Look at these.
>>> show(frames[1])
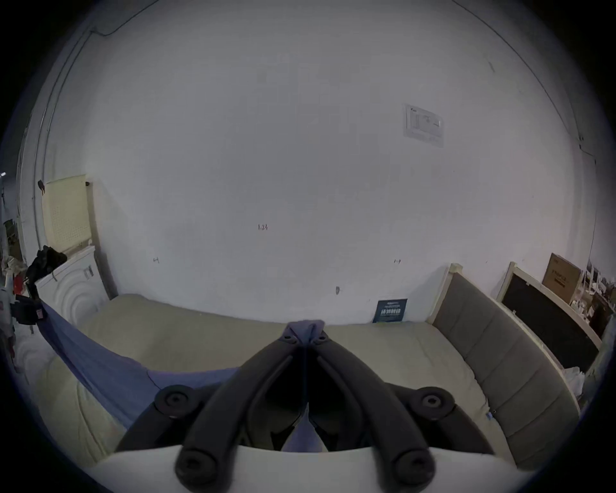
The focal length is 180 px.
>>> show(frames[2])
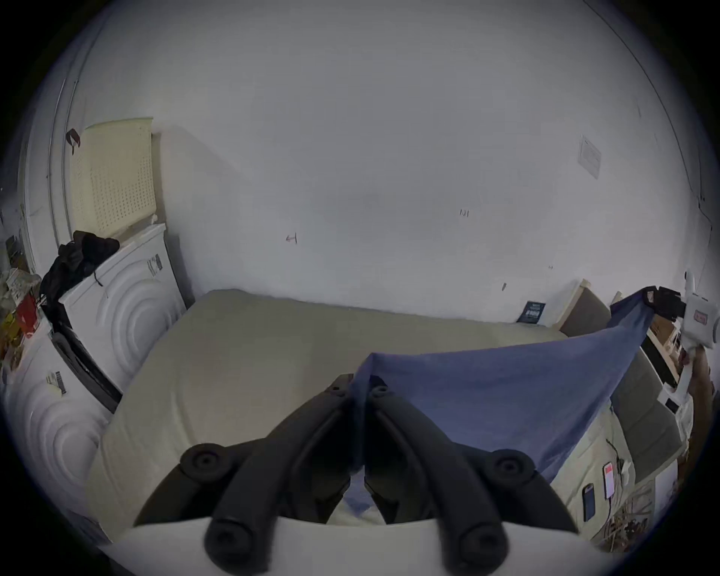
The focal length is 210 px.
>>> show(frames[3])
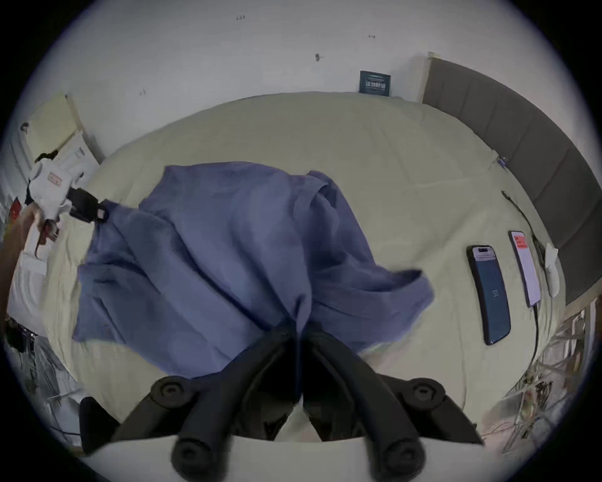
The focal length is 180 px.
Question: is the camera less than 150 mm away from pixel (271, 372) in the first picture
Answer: Yes

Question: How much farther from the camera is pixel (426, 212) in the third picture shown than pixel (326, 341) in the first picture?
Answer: 136 mm

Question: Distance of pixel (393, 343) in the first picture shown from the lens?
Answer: 716 mm

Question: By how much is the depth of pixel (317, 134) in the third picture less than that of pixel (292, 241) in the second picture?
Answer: 450 mm

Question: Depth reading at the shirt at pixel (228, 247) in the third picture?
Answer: 179 mm

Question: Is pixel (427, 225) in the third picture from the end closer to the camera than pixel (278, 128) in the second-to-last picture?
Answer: No

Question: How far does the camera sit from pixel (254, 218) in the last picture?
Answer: 184 mm

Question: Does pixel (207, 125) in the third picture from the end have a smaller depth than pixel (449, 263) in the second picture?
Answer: Yes

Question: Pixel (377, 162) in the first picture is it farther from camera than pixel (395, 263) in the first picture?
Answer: No

